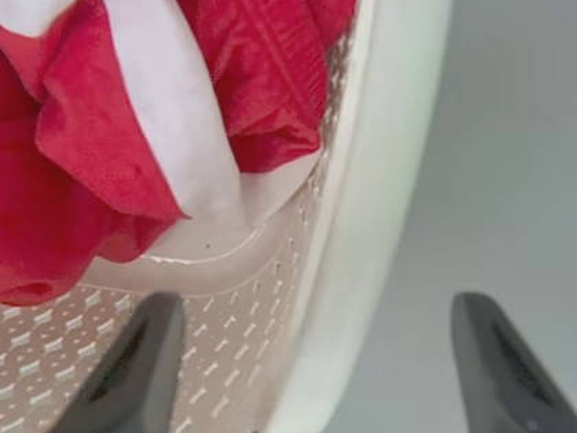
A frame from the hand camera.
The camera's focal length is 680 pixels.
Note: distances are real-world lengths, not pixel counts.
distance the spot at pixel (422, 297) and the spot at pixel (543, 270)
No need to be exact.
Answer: 5 cm
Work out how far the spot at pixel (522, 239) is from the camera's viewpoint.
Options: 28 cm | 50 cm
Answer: 28 cm
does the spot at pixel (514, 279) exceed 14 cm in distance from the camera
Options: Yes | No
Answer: Yes
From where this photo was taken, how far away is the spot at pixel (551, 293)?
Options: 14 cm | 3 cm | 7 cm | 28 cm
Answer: 28 cm
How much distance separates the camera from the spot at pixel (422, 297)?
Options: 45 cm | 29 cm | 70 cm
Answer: 29 cm
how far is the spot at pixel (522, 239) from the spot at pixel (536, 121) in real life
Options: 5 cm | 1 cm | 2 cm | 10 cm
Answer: 5 cm
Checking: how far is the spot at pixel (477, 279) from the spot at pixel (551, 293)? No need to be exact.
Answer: 3 cm
